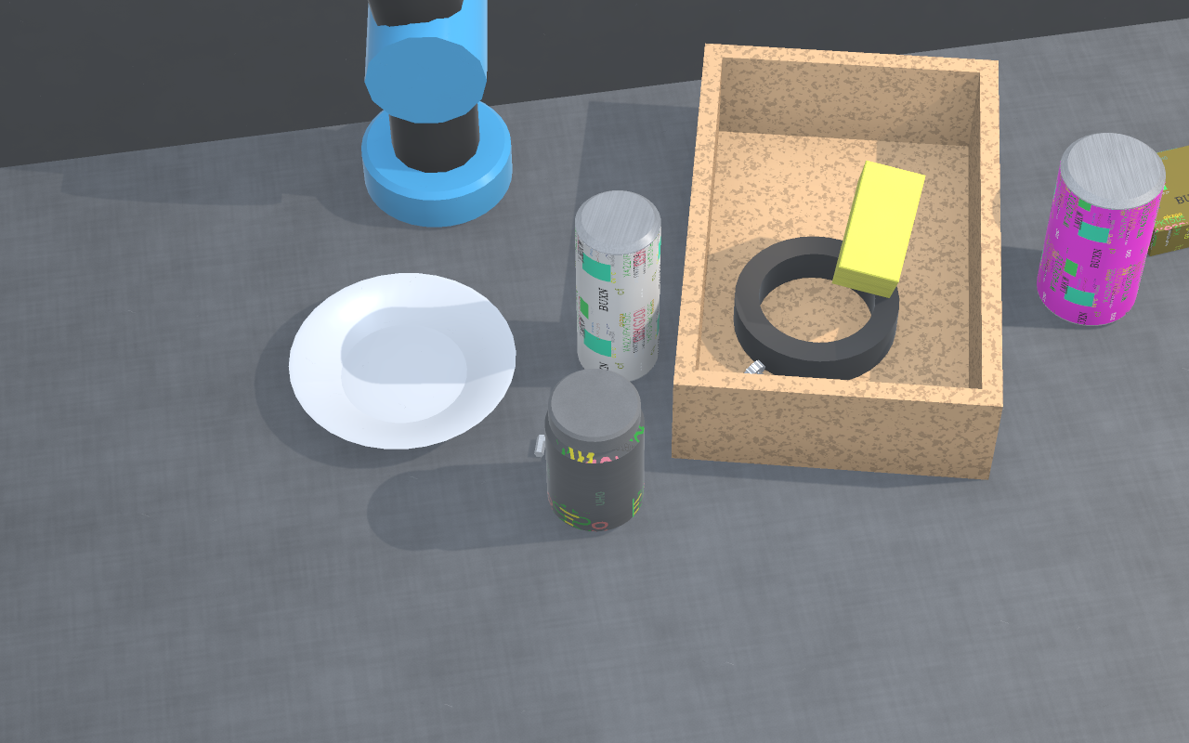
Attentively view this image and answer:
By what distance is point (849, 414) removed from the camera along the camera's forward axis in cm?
150.8

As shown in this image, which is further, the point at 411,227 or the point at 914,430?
the point at 411,227

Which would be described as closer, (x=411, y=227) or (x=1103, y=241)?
(x=1103, y=241)

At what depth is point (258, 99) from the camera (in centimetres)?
217.1

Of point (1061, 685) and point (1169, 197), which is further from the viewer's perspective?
point (1169, 197)

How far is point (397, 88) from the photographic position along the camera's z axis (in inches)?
62.51

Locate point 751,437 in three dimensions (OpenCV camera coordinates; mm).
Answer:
(98, 41, 1535)

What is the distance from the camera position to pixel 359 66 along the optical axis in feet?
7.086

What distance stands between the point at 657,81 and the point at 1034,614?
0.882 metres

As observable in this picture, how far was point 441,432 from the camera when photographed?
155.4 cm

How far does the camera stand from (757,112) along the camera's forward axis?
5.634 ft

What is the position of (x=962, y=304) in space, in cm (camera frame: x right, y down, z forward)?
(24.5, -4.5, 163.3)

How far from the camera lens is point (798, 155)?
1.720 m

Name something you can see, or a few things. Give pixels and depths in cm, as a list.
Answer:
- jar (594, 449): 145.6 cm

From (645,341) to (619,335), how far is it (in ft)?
0.073

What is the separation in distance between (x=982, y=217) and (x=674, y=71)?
0.692 metres

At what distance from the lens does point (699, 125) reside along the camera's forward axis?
163.8cm

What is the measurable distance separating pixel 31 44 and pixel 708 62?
0.687 metres
